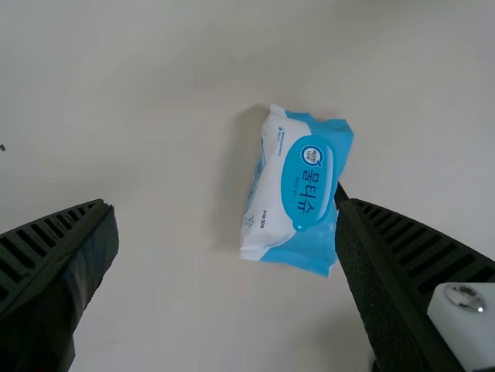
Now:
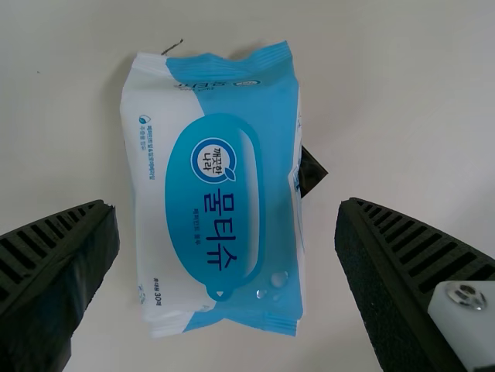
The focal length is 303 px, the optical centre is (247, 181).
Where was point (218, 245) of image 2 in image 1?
[305, 199]
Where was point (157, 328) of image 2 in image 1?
[247, 251]
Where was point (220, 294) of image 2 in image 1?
[299, 227]
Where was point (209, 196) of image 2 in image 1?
[306, 172]
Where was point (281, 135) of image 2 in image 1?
[343, 153]
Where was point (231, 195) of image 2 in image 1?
[318, 174]
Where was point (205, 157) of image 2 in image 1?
[308, 153]
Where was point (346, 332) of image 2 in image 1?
[347, 300]
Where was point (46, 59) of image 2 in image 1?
[212, 92]
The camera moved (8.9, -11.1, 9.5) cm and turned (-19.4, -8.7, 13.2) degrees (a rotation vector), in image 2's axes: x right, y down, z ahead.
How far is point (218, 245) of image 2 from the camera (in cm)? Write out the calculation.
In image 1: (305, 199)
Lens distortion: small
Corrected for the turn = (305, 199) rotated by (19.4, 8.7, -13.2) degrees = (349, 72)
Disparity in y = 72 - 245 = -173 px
Pixels from centre = 72 - 181 = -109 px
Depth = (focal length * move down - pixels from centre * move ahead) / disparity = (303 * (-11.1) - (-109) * 9.5) / (-173) = (-3363.3 - (-1035.5)) / (-173) = -2327.8 / (-173) = 13.5 cm
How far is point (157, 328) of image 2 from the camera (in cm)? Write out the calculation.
In image 1: (247, 251)
Lens distortion: small
Corrected for the turn = (247, 251) rotated by (19.4, 8.7, -13.2) degrees = (297, 141)
Disparity in y = 141 - 328 = -187 px
Pixels from centre = 141 - 181 = -40 px
Depth = (focal length * move down - pixels from centre * move ahead) / disparity = (303 * (-11.1) - (-40) * 9.5) / (-187) = (-3363.3 - (-380)) / (-187) = -2983.3 / (-187) = 16.0 cm
